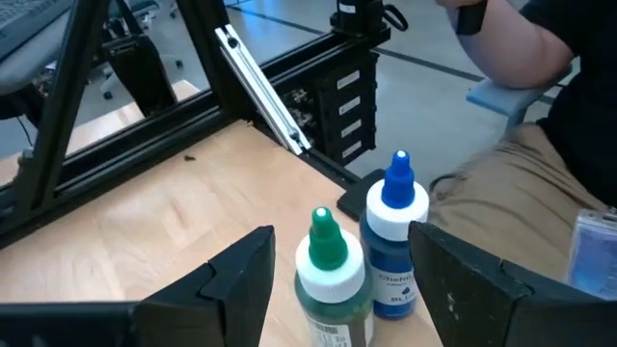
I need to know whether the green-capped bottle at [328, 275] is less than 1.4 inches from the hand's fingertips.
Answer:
Yes
